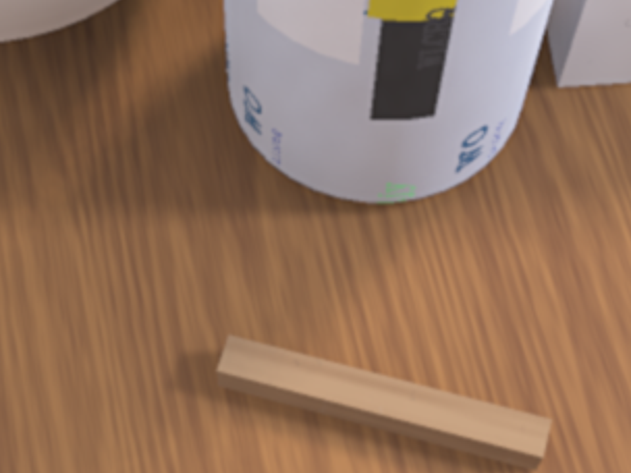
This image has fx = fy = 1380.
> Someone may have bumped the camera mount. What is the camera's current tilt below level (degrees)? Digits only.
62
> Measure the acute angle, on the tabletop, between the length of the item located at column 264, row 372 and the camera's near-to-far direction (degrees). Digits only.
78
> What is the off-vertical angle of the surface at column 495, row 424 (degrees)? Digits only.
90
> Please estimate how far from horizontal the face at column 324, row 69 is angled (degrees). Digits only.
90
